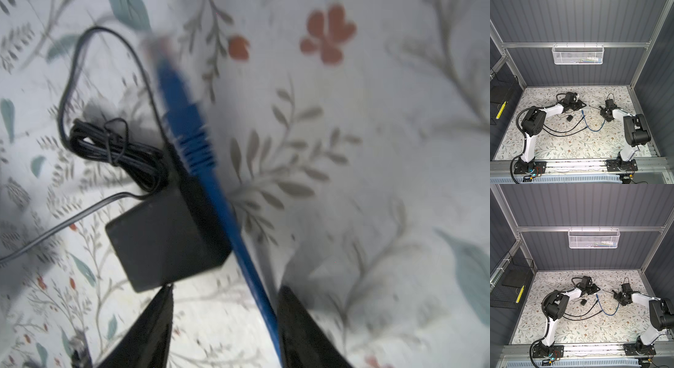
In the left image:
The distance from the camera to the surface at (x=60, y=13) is 0.100m.
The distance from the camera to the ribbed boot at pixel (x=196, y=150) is 0.084m.
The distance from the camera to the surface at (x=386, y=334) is 0.089m.
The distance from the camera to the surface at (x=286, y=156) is 0.085m.
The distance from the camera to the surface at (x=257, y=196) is 0.092m.
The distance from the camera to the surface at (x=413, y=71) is 0.068m.
